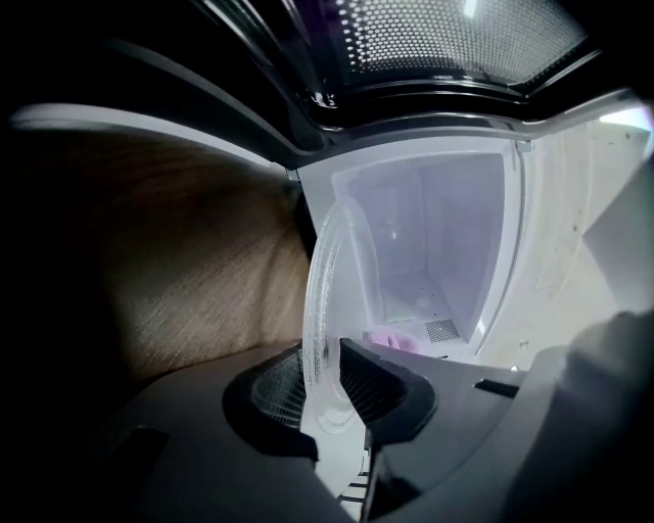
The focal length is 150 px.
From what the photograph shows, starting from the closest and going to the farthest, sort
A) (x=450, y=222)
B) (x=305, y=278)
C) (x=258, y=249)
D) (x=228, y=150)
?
(x=228, y=150) → (x=258, y=249) → (x=305, y=278) → (x=450, y=222)

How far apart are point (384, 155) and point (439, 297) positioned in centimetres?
32.8

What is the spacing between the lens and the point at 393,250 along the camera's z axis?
415 millimetres

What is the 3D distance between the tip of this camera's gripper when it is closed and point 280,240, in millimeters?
90

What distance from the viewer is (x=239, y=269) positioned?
8.2 cm

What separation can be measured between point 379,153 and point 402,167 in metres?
0.26

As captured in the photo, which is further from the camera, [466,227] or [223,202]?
[466,227]

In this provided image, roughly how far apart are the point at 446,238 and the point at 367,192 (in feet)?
0.71

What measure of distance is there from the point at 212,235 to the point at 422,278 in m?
0.45

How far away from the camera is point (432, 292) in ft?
1.06

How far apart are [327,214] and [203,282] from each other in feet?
0.39

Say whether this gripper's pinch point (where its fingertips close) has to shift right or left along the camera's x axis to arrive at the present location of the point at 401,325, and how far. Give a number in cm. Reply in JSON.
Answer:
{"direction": "right", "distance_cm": 14.0}

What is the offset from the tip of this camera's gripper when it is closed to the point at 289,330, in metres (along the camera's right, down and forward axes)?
(-0.040, 0.003, 0.014)

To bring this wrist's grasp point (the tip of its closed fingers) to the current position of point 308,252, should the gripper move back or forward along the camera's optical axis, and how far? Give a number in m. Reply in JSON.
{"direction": "forward", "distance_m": 0.071}

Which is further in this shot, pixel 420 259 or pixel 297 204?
pixel 420 259

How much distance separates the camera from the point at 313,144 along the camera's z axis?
84 millimetres

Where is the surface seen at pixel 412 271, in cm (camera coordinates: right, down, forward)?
(24.8, 2.0, 41.6)

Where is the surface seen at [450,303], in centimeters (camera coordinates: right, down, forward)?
(26.2, 8.5, 27.3)

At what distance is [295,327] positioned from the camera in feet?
0.44

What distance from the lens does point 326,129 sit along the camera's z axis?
0.230 feet

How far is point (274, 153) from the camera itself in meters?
0.08

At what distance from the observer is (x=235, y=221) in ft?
0.27

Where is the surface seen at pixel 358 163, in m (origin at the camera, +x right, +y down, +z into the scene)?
(0.027, -0.088, 0.121)

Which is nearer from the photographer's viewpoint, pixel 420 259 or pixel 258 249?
pixel 258 249

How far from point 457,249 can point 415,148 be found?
250 mm

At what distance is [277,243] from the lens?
12.3cm

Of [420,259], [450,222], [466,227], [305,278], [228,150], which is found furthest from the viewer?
[420,259]
